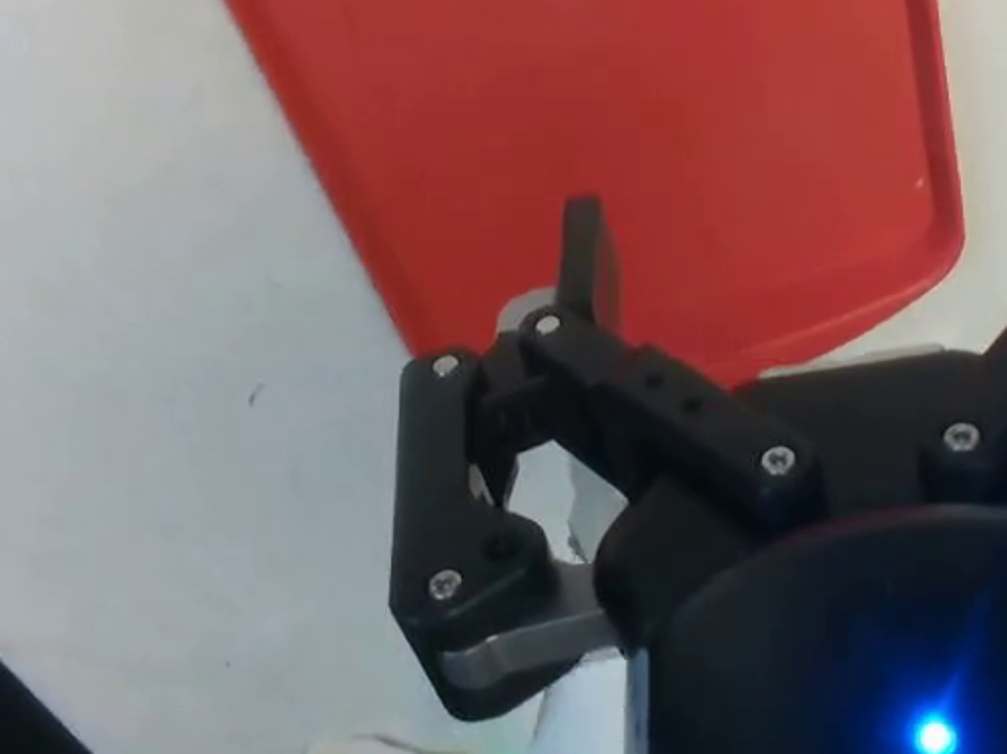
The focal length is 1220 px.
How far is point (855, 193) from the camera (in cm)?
53.7
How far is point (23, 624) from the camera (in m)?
0.693
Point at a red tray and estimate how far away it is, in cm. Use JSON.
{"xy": [683, 31], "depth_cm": 48.5}
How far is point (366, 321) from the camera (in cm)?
57.0
